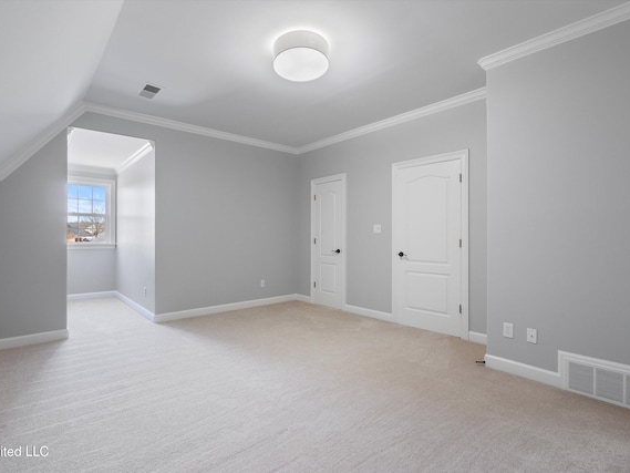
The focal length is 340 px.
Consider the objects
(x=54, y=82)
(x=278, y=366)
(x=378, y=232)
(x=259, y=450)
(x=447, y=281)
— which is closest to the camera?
(x=259, y=450)

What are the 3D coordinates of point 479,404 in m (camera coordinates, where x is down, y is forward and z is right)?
(1.17, 2.40, 1.14)

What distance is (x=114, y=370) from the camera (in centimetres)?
296

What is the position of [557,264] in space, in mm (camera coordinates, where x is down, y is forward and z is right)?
(217, 2728, 1893)

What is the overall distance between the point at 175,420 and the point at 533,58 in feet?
12.6

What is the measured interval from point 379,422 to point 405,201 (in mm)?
2994

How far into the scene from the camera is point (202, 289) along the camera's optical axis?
16.4 ft

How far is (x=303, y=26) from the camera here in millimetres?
2567

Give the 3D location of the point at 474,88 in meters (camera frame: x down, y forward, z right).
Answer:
(-1.58, 3.70, 1.70)

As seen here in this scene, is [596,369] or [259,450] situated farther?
[596,369]

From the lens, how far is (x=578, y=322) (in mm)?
2624

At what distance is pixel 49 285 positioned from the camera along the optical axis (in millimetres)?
3751

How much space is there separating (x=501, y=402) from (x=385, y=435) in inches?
38.8

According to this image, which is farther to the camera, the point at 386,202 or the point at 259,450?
the point at 386,202

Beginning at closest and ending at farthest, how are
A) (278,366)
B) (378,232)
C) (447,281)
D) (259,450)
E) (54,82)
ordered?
1. (259,450)
2. (54,82)
3. (278,366)
4. (447,281)
5. (378,232)

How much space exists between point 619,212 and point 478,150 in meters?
1.63

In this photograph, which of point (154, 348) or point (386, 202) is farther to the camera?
point (386, 202)

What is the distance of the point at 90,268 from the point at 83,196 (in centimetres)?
141

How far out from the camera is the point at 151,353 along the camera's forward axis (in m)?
3.38

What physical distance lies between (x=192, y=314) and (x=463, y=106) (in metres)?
4.42

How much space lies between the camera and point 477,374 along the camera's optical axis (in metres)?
2.92

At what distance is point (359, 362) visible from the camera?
3.18m

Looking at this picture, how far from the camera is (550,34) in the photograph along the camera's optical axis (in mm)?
2730
